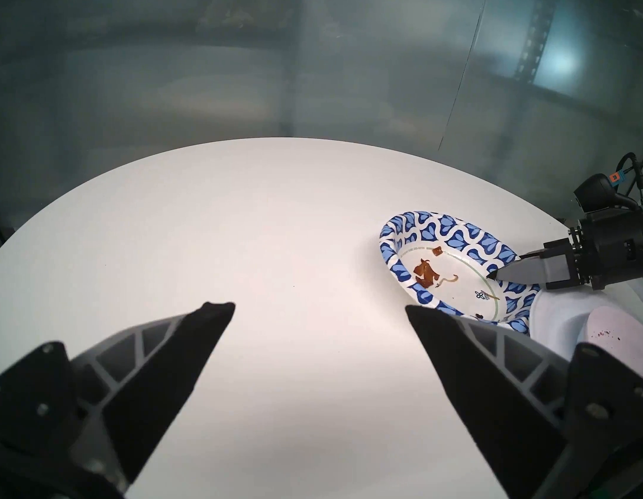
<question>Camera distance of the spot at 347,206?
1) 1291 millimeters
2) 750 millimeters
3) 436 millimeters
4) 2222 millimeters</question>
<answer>3</answer>
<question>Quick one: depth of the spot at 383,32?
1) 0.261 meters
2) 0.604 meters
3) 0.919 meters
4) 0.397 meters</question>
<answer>2</answer>
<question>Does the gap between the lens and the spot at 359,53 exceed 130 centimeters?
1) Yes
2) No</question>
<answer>2</answer>
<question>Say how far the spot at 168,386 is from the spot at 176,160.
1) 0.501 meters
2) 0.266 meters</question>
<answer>1</answer>
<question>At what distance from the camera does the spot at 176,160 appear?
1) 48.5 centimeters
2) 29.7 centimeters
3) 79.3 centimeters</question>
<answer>1</answer>
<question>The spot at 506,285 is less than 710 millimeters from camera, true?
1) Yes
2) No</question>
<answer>1</answer>
